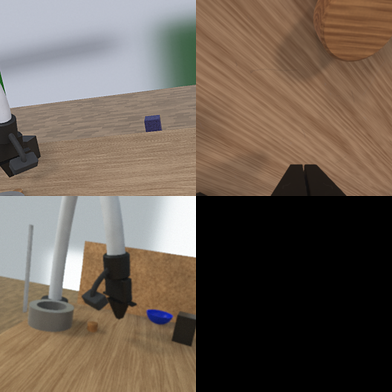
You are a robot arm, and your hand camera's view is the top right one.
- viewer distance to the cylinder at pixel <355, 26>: 5.7 centimetres
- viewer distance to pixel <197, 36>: 7.5 centimetres
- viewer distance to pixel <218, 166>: 14.3 centimetres
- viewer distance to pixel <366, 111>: 10.9 centimetres
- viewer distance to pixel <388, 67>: 9.0 centimetres
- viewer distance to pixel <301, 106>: 10.5 centimetres
